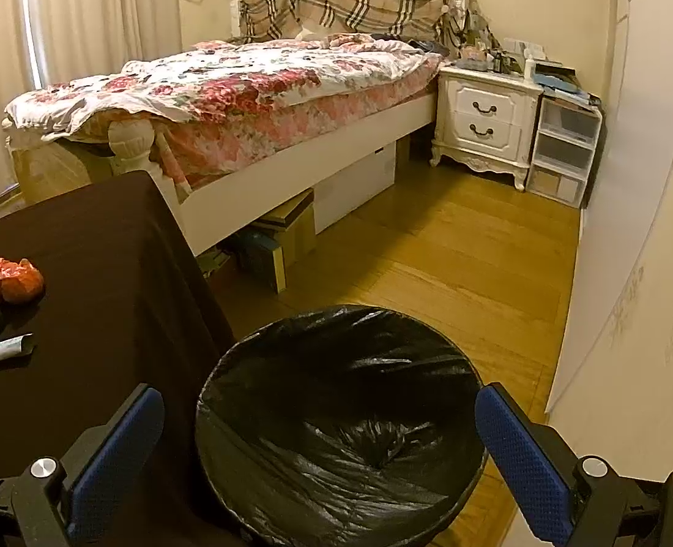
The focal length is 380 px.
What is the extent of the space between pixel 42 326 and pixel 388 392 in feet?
1.140

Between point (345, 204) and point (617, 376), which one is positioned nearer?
point (617, 376)

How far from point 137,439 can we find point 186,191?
27.90 inches

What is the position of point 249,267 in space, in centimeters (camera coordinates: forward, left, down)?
(115.6, 27.1, -1.8)

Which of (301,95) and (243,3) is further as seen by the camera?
(243,3)

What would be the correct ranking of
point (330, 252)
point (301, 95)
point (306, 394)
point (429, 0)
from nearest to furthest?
point (306, 394)
point (301, 95)
point (330, 252)
point (429, 0)

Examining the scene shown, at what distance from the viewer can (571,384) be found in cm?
61.7

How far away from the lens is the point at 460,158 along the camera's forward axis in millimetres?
1822

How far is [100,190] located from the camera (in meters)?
0.405

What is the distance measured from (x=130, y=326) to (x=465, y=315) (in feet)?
3.232

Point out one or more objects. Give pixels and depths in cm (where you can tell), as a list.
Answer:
- wall (655, 255)
- bed (227, 100): 75.5 cm
- white nightstand (487, 122): 162.9 cm
- black-lined bin (344, 438): 40.3 cm

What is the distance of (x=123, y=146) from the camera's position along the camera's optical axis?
1.935 feet

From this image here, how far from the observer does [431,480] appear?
0.945 ft

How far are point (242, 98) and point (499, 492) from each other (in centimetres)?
102.9

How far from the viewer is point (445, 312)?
1065mm

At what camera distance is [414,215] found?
1509mm

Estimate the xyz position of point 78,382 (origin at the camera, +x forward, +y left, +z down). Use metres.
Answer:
(0.180, 0.154, 0.065)

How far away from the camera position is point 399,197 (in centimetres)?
162.7
